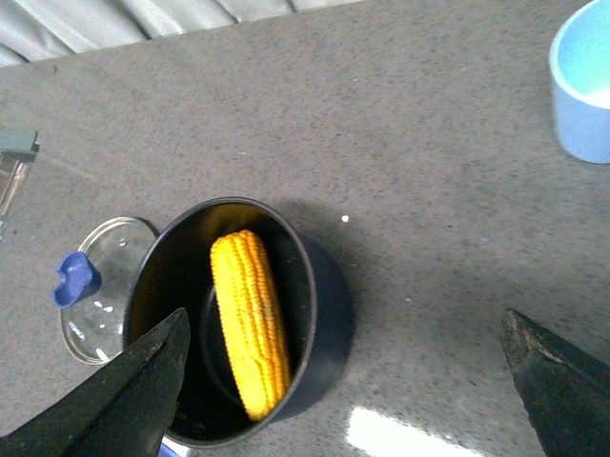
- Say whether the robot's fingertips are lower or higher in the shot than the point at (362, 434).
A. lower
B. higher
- B. higher
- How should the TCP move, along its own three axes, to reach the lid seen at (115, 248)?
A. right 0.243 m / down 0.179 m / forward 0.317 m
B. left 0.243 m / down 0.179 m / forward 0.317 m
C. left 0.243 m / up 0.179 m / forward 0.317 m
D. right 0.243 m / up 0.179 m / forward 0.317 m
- B. left 0.243 m / down 0.179 m / forward 0.317 m
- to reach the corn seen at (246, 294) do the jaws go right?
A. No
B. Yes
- A. No
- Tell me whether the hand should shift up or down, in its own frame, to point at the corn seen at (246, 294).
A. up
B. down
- B. down
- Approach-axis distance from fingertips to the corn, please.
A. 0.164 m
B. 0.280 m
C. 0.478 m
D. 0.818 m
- A. 0.164 m
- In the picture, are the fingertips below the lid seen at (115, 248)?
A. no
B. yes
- B. yes
